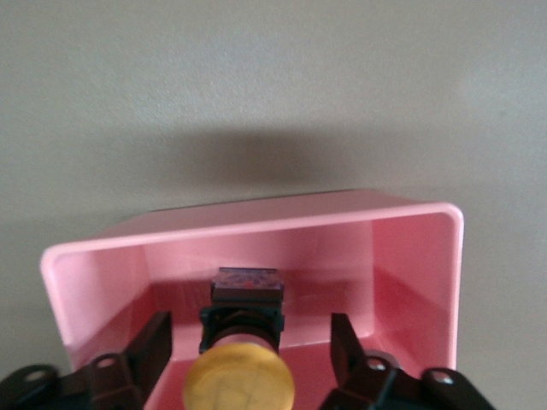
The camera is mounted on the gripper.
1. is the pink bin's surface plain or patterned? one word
Plain
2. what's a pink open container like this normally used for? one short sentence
It's normally used for holding or storing small items.
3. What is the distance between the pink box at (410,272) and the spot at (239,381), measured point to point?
3.8 in
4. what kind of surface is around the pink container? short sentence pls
It's a plain, smooth grey surface.
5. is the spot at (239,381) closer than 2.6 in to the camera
No
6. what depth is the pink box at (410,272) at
6.3 in
